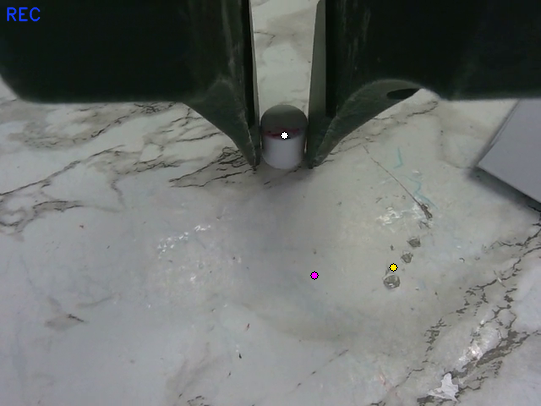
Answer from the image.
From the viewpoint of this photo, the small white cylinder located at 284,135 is 5.3 inches away.
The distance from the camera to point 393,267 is 5.1 inches.
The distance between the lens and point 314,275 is 5.1 inches.
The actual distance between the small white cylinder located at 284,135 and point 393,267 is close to 2.7 inches.
